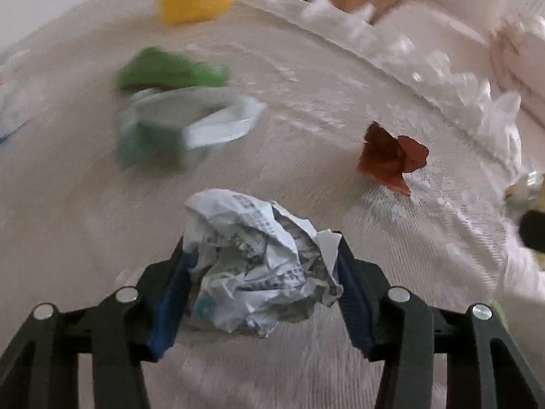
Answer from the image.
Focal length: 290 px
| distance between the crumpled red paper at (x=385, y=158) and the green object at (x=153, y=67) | 18.9 cm |
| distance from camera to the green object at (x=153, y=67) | 21.8 cm |
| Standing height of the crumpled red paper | 3.7 cm |
